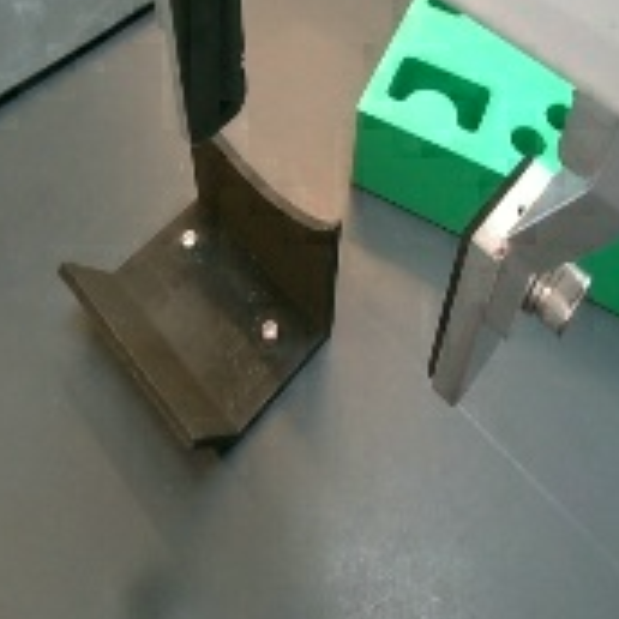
State how much farther from the camera point (x=476, y=145) is than point (x=167, y=574).
A: 0.215 metres
B: 0.125 metres
C: 0.042 metres
D: 0.073 metres
Answer:
D
point (x=113, y=239) vs point (x=289, y=530), which is further away
A: point (x=113, y=239)
B: point (x=289, y=530)
Answer:
A
Give the depth of point (x=250, y=257) relative to the camera.
A: 0.361 metres
B: 0.610 metres
C: 1.028 metres
Answer:
A
Depth of point (x=174, y=516) from the viewer?
A: 0.292 metres
B: 0.624 metres
Answer:
A
depth of point (x=52, y=167)
A: 0.405 metres
B: 0.235 metres
Answer:
A
Point (x=289, y=530) is how far from point (x=250, y=257)?
A: 0.284 metres
B: 0.135 metres
Answer:
B
